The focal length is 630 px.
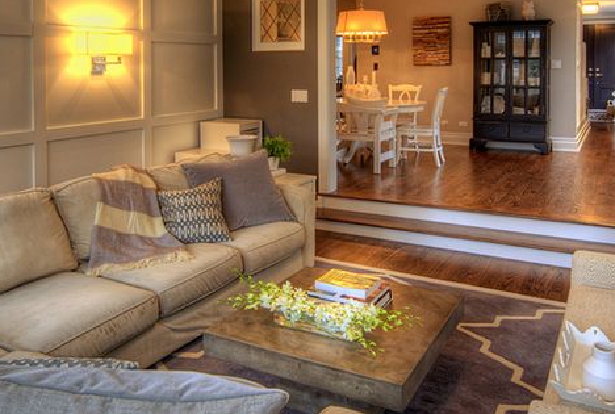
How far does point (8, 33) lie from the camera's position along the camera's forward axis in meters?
4.24

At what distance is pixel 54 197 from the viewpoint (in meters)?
3.18

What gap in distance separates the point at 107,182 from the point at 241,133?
267 centimetres

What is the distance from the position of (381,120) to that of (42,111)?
12.9 ft

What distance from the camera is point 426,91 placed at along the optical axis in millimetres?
10144

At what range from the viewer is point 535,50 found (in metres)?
8.90

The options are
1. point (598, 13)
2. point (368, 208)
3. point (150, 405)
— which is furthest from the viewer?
point (598, 13)

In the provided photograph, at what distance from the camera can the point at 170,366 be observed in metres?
3.04

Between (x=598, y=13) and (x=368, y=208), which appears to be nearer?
(x=368, y=208)

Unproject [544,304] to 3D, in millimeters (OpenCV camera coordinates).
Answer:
(1464, 598, 3899)

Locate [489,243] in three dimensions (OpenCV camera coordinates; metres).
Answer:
(1.43, 0.29, 4.95)

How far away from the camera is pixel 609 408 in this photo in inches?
72.4

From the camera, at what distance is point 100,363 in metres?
1.42

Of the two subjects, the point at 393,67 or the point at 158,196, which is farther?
the point at 393,67

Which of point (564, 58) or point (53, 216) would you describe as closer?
point (53, 216)

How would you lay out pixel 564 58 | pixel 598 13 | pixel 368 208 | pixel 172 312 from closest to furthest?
pixel 172 312
pixel 368 208
pixel 564 58
pixel 598 13

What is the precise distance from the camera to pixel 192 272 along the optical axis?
3167mm

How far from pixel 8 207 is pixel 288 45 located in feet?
11.9

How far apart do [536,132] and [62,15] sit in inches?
268

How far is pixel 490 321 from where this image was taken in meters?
3.62

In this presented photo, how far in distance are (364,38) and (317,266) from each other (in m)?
4.12

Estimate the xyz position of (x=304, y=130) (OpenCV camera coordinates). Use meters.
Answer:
(-0.03, -0.73, 6.01)

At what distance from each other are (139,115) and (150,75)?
1.17 ft
